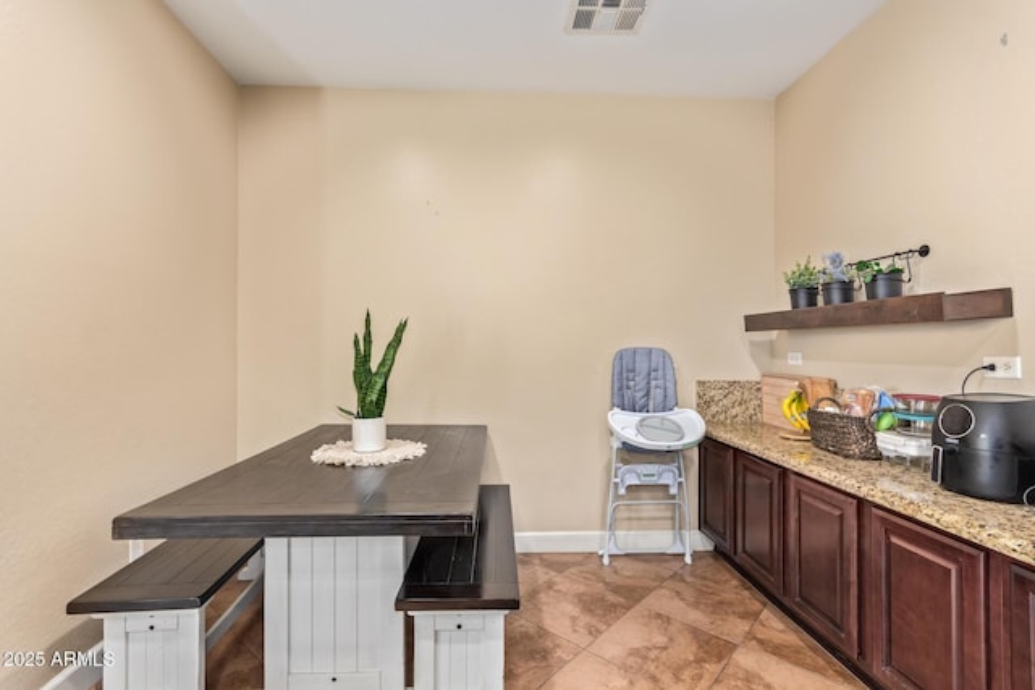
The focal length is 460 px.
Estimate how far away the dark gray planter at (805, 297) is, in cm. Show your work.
Endpoints: (789, 297), (819, 297)
Physical span ≈ 17.0 cm
Span in the image = 819 − 789 = 30 px
Depth = focal length × physical span ÷ span in the image = 460 × 17.0 ÷ 30 = 260.7 cm
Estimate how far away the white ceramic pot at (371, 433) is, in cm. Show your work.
Endpoints: (368, 418), (368, 453)
Physical span ≈ 15.3 cm
Span in the image = 453 − 418 = 35 px
Depth = focal length × physical span ÷ span in the image = 460 × 15.3 ÷ 35 = 201.1 cm
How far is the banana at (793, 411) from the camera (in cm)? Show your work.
Endpoints: (799, 388), (802, 433)
Physical span ≈ 25.1 cm
Span in the image = √((802 − 799)² + (433 − 388)²) = 45 px
Depth = focal length × physical span ÷ span in the image = 460 × 25.1 ÷ 45 = 256.6 cm
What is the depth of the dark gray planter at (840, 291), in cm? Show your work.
Endpoints: (821, 291), (854, 291)
Physical span ≈ 17.0 cm
Span in the image = 854 − 821 = 33 px
Depth = focal length × physical span ÷ span in the image = 460 × 17.0 ÷ 33 = 237.0 cm
